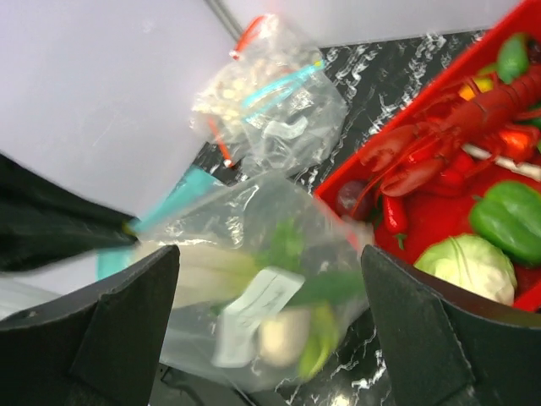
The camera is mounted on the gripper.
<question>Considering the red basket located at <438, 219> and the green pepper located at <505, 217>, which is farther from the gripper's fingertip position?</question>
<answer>red basket</answer>
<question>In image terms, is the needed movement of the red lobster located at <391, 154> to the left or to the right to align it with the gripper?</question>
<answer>left</answer>
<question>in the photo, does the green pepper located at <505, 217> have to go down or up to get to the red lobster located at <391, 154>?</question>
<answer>up</answer>
